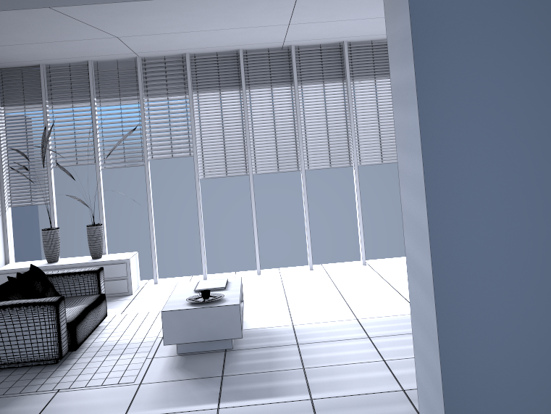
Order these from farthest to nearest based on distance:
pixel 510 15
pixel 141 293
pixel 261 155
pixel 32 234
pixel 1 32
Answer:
pixel 32 234, pixel 261 155, pixel 141 293, pixel 1 32, pixel 510 15

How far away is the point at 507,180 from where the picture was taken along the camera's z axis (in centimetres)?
247

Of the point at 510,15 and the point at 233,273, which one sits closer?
the point at 510,15

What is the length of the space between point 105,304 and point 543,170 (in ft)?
16.8

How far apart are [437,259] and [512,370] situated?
0.51m

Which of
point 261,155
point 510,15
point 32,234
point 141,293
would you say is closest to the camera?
point 510,15

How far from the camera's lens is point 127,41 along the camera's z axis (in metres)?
7.34

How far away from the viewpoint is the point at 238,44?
26.7 ft

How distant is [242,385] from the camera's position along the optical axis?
4644mm

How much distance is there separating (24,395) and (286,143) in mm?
4903

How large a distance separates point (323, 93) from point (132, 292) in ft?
11.9

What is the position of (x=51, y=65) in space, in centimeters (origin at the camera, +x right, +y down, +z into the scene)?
(-308, -193, 859)

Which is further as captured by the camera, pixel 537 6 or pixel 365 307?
pixel 365 307

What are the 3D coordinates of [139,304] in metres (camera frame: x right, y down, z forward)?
(-1.57, 1.11, 7.50)

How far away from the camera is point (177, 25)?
262 inches

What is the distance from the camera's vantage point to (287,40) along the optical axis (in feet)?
26.6

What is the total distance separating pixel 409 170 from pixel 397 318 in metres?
3.97

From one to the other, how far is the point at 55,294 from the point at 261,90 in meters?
3.81

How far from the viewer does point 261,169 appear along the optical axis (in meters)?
8.73

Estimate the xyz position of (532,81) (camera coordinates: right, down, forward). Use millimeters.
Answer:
(998, -485, 2440)

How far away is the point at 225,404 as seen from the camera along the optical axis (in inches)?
171

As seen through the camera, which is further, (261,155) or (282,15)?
(261,155)

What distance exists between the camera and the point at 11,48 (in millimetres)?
7172
